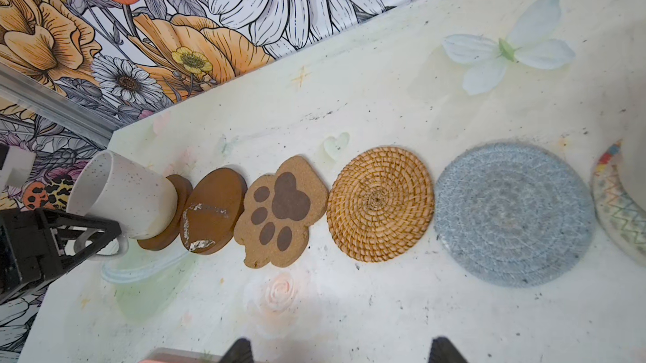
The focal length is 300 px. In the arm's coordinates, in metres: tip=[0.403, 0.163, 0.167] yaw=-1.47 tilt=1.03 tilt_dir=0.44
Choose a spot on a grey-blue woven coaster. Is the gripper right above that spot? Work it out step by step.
Grey-blue woven coaster: at (514, 205)
Going straight down, the gripper lands at: (443, 351)
Offset right in the image: about 0.068 m
Offset up in the image: about 0.090 m
Image right, in the arm's axes = (cos(yaw), sin(yaw)) = (cos(-1.47), sin(-1.47)) = (0.101, -0.995)
Image up, in the arm's axes = (-sin(yaw), cos(yaw)) = (0.995, 0.101)
Move = offset right * image right + offset up * image up = 0.068 * (0.101, -0.995) + 0.090 * (0.995, 0.101) = (0.096, -0.059) m
Goal = tip + move = (0.403, 0.163) + (0.096, -0.059) = (0.499, 0.104) m
Length of the move = sqrt(0.096^2 + (-0.059)^2) = 0.113 m
Lined up (within 0.02 m)? 0.113 >= 0.02, so no
